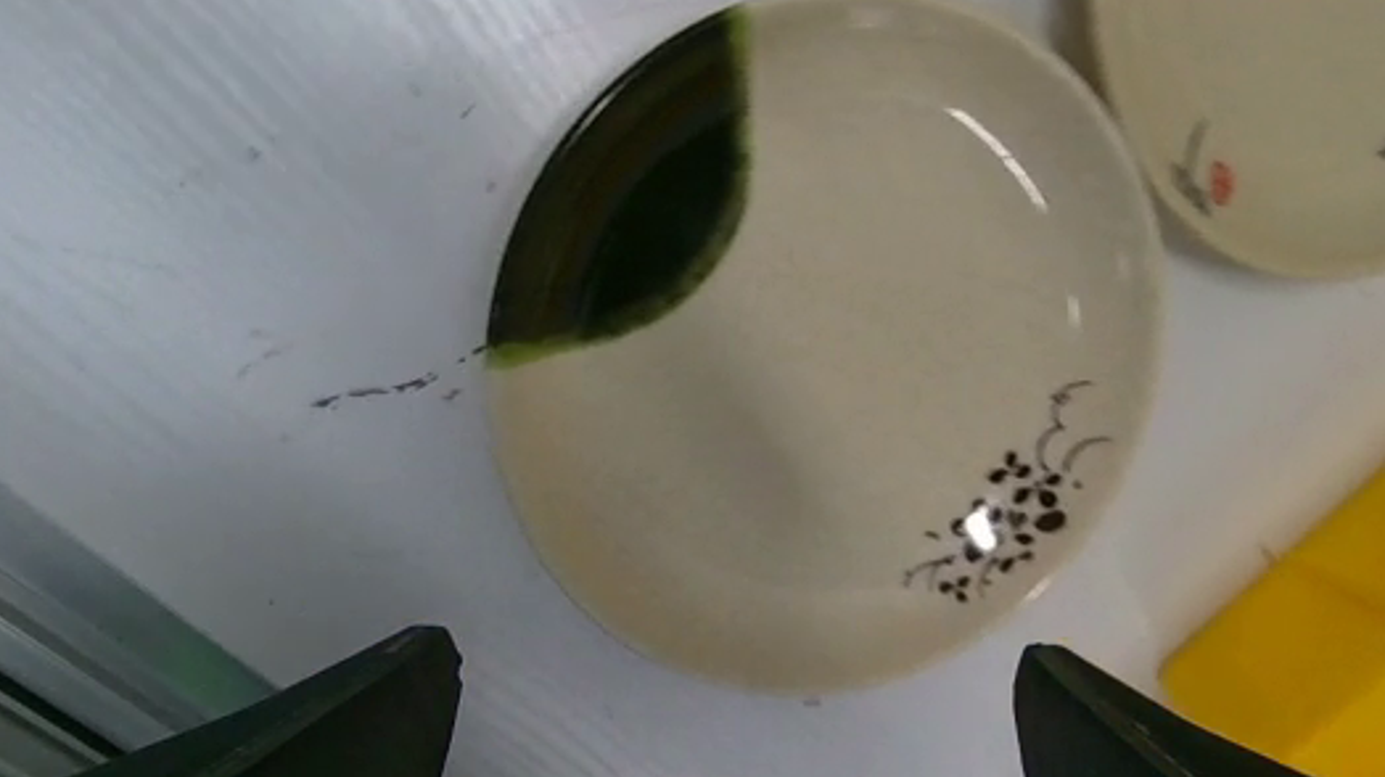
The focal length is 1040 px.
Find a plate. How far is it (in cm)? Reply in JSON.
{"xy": [828, 305], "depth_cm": 22.9}
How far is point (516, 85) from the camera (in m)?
0.196
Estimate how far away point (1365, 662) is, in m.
0.241
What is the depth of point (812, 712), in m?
0.269
